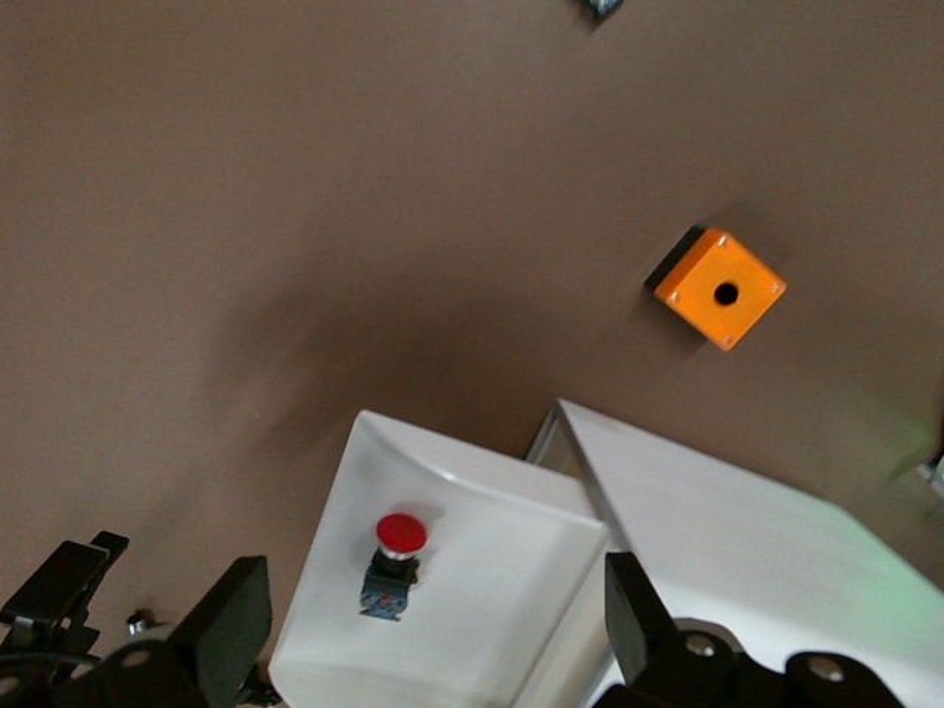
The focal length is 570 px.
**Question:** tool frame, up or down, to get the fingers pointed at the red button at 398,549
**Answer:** down

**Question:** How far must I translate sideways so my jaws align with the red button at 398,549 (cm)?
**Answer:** left 4.2 centimetres

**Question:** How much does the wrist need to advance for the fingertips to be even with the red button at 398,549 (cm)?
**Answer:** 23.6 centimetres

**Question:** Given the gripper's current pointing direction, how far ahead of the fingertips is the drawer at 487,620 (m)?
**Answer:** 0.279 metres

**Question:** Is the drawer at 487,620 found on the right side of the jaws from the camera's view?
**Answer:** yes

